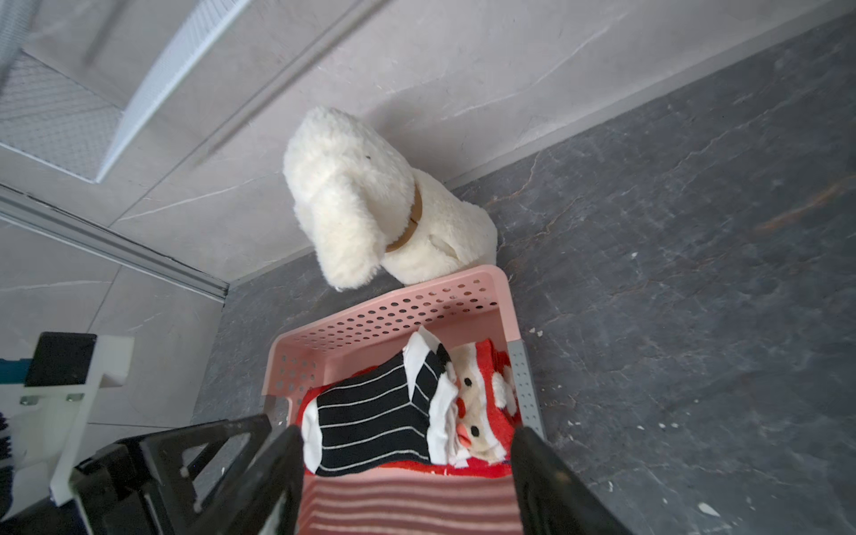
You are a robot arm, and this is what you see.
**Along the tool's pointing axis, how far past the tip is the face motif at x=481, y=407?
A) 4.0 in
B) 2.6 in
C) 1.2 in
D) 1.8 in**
A

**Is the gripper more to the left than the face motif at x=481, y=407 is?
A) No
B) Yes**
B

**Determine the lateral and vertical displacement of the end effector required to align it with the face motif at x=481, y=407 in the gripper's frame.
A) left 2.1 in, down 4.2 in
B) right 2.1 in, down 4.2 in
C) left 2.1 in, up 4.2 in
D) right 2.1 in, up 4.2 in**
B

